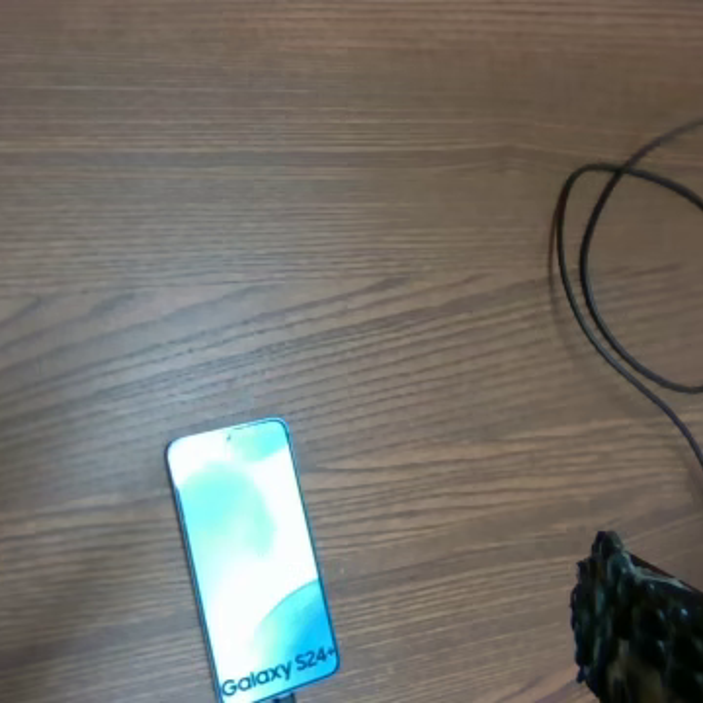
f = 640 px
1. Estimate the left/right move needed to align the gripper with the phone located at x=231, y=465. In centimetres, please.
left 3.3 cm
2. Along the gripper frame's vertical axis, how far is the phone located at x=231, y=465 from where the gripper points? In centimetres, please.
down 15.6 cm
